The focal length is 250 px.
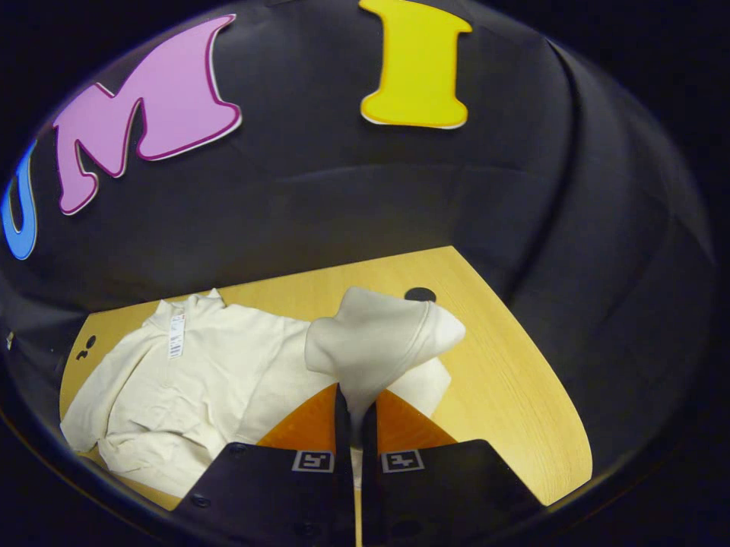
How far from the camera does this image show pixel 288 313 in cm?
41.1

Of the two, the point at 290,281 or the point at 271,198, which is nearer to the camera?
the point at 271,198

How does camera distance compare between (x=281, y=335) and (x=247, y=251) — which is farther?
(x=247, y=251)

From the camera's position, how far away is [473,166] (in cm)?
39.1

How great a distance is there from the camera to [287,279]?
48.6cm

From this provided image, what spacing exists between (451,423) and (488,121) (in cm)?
53.9

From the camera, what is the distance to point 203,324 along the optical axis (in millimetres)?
369

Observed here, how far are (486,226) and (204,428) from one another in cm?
66.7

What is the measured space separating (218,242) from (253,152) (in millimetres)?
196

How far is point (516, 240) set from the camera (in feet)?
1.604

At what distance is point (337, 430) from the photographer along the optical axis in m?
0.086

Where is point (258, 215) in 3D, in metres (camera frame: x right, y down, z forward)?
(-0.172, -0.109, 0.362)

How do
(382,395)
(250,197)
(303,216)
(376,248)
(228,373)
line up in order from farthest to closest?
(376,248) > (303,216) > (250,197) > (228,373) > (382,395)

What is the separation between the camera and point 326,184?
1.174ft

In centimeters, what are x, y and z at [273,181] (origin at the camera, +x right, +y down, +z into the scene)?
(-13.4, -15.9, 32.4)

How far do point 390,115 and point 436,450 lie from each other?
40.6 centimetres

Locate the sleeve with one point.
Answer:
[382, 338]

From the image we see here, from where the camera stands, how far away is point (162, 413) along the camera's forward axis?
8.26 inches
